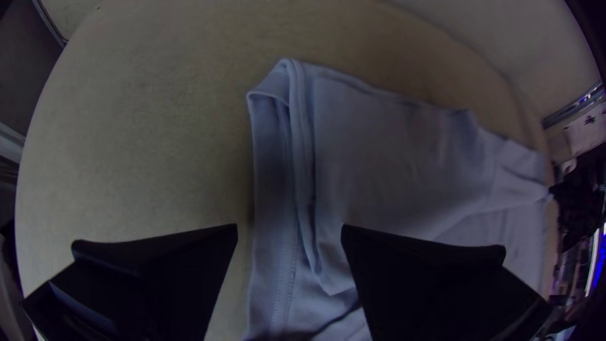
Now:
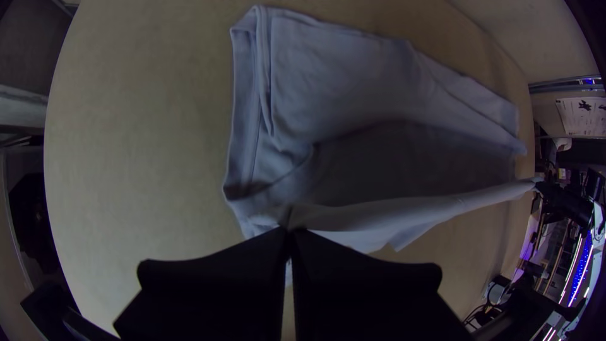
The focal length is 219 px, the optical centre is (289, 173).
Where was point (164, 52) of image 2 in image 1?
[146, 127]
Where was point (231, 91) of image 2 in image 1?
[247, 202]
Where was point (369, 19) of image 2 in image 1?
[416, 84]
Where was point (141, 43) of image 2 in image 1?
[119, 108]
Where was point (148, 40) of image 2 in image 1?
[128, 105]
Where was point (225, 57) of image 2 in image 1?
[236, 143]
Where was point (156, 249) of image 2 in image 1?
out of view
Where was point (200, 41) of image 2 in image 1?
[198, 114]
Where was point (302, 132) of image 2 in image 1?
hidden
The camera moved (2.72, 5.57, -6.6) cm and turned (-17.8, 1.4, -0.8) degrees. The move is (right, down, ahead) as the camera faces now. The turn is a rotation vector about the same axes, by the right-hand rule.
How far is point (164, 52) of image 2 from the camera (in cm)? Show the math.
In image 1: (146, 127)
Lens distortion: too large to triangulate
Depth by eye ≈ 17.9 cm
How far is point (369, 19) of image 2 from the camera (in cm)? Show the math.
In image 1: (416, 84)
Lens distortion: too large to triangulate
Depth by eye ≈ 22.4 cm
